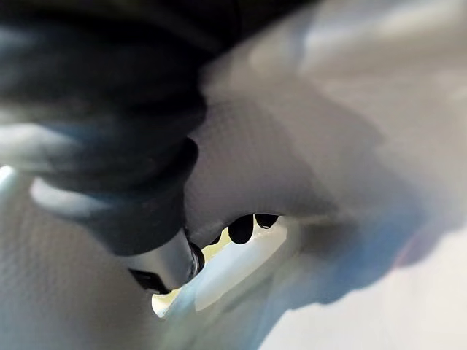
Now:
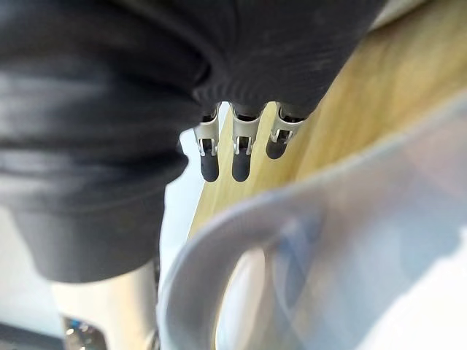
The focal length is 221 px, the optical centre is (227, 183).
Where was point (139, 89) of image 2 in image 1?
on the gripper
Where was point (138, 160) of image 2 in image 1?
on the gripper
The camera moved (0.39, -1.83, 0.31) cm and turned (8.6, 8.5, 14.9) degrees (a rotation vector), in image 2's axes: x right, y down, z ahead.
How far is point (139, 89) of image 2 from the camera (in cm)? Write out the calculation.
Match in image 1: it moves with the camera, so can't triangulate
Depth ~ 4.1 cm
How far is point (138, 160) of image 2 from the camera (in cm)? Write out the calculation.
Match in image 1: it moves with the camera, so can't triangulate
Depth ~ 5.0 cm
